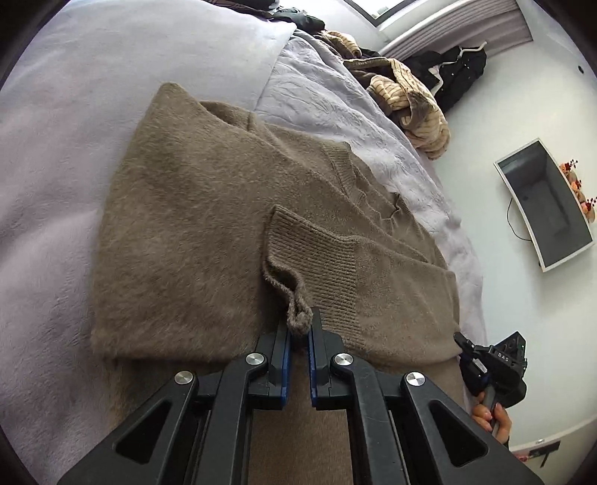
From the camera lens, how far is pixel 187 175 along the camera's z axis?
100 mm

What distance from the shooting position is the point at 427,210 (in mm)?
394

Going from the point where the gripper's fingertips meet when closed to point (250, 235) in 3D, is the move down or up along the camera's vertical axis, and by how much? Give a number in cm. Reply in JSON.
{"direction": "up", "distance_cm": 4.4}

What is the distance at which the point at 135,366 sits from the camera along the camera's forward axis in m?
0.066

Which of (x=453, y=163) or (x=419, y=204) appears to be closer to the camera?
(x=419, y=204)

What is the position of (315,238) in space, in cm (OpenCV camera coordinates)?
(0.9, -1.0, 14.7)

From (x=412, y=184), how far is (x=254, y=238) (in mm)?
363

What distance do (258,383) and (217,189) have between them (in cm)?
9.2

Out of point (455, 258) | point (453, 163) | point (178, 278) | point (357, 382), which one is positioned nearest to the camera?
point (357, 382)

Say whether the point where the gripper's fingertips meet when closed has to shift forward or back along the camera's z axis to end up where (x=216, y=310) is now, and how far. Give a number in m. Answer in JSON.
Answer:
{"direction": "back", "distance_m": 0.038}

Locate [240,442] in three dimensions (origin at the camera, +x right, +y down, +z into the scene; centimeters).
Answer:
(-1.5, 4.5, 4.1)

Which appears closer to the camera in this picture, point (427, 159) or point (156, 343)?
point (156, 343)

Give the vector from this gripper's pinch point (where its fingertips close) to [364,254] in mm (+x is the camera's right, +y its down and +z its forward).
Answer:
(52, -35, 52)

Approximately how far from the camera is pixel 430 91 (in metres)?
1.156

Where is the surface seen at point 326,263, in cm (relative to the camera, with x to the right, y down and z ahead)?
(1.6, 0.6, 14.7)

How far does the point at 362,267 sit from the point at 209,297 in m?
0.120

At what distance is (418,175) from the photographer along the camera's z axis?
1.350 ft

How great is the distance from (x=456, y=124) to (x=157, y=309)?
80.18 inches

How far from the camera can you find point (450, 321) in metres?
0.280

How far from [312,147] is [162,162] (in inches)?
5.40

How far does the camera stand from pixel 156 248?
0.265 feet

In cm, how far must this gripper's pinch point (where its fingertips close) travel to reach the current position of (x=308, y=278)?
2.2

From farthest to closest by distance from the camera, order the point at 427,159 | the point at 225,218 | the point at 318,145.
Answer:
the point at 427,159 → the point at 318,145 → the point at 225,218

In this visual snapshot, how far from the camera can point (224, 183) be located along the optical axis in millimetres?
115

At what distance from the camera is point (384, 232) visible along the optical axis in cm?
23.4

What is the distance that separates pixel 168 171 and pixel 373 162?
0.849ft

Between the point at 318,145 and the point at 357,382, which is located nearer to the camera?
the point at 357,382
